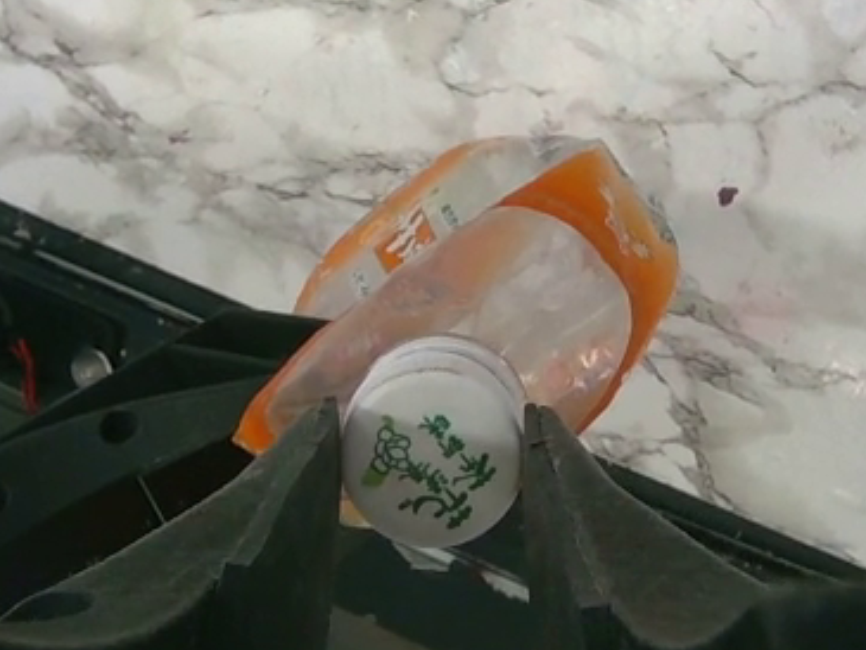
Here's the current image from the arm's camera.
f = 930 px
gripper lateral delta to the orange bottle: 1.0 cm right
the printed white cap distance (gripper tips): 0.8 cm
